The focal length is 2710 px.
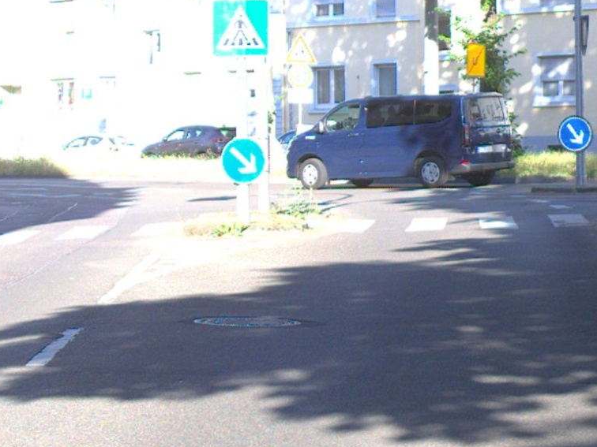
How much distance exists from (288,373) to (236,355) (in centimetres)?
89

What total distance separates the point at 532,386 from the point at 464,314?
5.30 m

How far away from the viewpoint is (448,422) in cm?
1352

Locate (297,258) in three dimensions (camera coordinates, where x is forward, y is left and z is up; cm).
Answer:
(2802, 1, -37)

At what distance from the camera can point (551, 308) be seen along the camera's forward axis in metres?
21.4

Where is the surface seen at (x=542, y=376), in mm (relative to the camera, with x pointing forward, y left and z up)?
(15986, -1443, -898)

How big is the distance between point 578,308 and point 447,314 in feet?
4.73

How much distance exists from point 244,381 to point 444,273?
10.7 metres

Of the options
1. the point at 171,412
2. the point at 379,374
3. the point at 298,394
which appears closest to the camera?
the point at 171,412

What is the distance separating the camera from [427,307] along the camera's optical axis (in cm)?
2116

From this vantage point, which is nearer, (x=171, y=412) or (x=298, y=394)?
(x=171, y=412)

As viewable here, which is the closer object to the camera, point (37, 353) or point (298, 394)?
point (298, 394)

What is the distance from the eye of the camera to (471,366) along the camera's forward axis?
1649cm

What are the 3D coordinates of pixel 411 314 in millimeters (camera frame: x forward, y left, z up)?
(20640, -858, -687)

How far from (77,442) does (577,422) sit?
2.64m

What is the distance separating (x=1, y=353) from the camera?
17.1m

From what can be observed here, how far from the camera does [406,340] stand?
18270mm

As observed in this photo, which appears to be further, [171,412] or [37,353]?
[37,353]

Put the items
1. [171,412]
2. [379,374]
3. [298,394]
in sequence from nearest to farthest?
[171,412]
[298,394]
[379,374]

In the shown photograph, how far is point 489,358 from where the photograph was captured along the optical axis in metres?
17.1

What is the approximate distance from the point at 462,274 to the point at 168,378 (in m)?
10.8

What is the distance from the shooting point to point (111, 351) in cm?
1702

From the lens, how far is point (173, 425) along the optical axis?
43.1ft
